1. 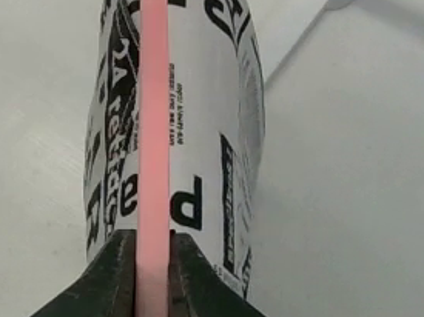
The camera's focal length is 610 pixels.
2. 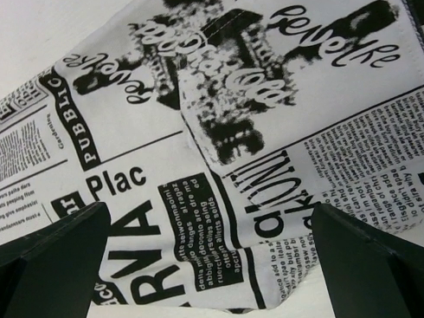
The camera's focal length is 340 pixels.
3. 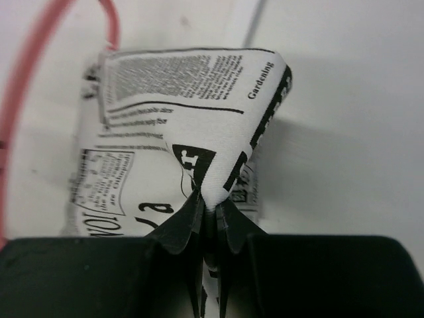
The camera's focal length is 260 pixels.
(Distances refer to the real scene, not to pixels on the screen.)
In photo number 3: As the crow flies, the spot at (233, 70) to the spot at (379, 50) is 21.6 cm.
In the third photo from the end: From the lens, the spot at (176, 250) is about 12.4 cm away.
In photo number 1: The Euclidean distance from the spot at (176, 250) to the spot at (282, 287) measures 39.1 cm.
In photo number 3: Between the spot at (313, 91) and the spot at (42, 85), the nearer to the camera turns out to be the spot at (313, 91).
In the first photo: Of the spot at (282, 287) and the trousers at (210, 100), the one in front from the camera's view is the trousers at (210, 100).
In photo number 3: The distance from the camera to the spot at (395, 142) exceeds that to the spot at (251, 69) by 11.0 cm.
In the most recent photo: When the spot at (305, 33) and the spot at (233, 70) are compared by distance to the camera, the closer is the spot at (233, 70).
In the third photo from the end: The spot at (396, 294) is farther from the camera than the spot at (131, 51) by 26.8 cm.
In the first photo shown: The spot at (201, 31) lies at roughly 25.5 cm from the camera.
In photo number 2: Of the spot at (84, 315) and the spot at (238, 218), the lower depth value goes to the spot at (84, 315).
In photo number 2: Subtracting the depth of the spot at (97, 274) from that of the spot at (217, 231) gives 10.7 cm.
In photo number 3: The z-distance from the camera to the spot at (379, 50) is 29.5 cm.
